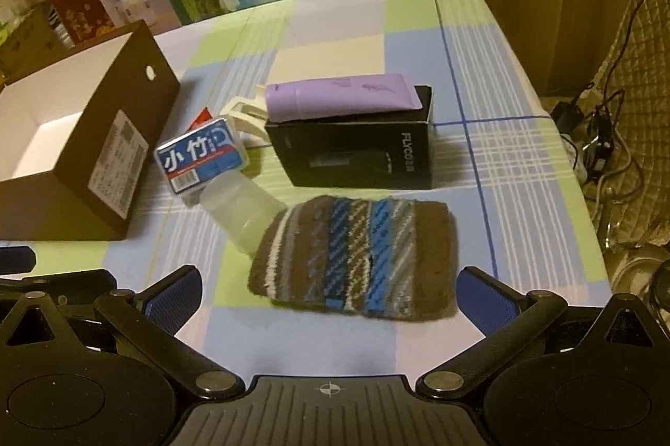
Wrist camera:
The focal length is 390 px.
The span of the purple tube at <305, 99> from edge to edge is 29 mm.
Going by longest dimension, the larger of the purple tube at <305, 99> and the striped knitted hat at <334, 253> is the striped knitted hat.
Between the brown cardboard box at <69, 111> and the striped knitted hat at <334, 253>, the one that comes first in depth is the striped knitted hat.
